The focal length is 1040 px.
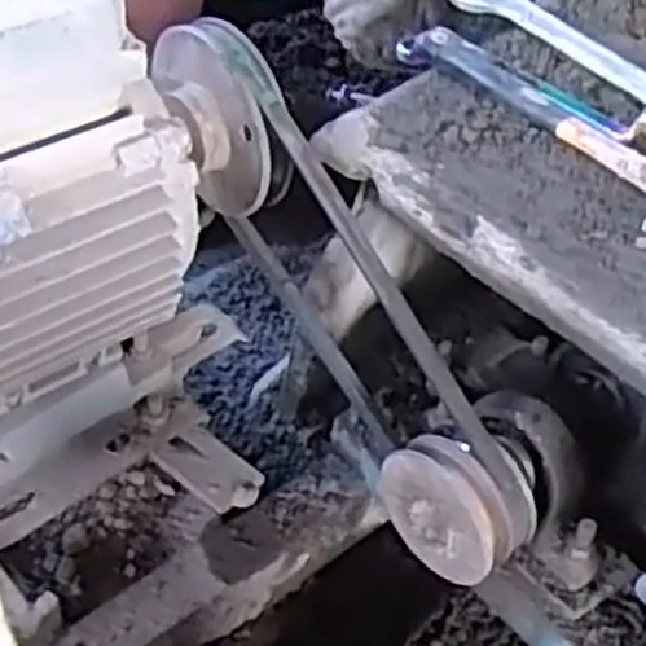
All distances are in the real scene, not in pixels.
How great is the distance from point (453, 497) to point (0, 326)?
11.75 inches

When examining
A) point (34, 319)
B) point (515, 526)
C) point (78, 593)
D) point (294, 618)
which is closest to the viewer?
point (34, 319)

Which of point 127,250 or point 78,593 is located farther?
point 78,593

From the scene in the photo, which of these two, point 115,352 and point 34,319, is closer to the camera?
point 34,319

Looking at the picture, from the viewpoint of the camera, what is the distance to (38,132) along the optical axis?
0.579 meters

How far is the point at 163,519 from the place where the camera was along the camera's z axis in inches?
31.83

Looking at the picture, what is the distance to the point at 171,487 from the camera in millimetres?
830

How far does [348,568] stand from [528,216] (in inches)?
14.20

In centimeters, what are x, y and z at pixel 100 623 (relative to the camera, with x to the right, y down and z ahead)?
(-16.0, 21.5, 74.0)

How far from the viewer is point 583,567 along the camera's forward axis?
71.1cm

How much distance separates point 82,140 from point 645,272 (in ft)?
1.170

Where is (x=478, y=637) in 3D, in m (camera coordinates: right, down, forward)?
(0.145, 0.294, 0.956)

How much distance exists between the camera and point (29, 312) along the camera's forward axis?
600 millimetres

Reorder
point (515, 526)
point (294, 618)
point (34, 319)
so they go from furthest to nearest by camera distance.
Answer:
point (294, 618) → point (515, 526) → point (34, 319)

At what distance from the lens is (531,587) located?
28.53 inches

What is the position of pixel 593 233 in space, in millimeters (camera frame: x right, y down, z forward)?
(180, -59, 690)

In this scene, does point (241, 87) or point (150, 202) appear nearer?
point (150, 202)

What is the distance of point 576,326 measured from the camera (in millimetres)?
639

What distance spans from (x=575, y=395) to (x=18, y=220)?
419mm

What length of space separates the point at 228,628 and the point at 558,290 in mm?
372

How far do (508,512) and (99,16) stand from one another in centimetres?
39.0

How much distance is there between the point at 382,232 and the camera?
804 mm

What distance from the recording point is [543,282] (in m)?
0.657
